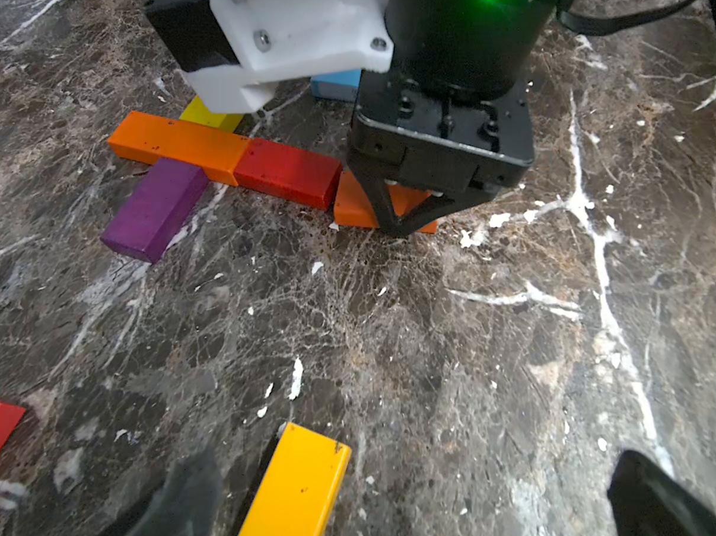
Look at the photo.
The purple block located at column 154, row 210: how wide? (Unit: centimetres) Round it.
3
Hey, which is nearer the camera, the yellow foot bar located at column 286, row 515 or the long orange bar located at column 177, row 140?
yellow foot bar
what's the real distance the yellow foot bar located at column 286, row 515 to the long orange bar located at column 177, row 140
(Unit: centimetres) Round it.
21
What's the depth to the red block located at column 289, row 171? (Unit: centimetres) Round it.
24
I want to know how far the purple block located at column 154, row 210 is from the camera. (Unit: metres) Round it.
0.23
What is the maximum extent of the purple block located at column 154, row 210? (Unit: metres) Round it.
0.06
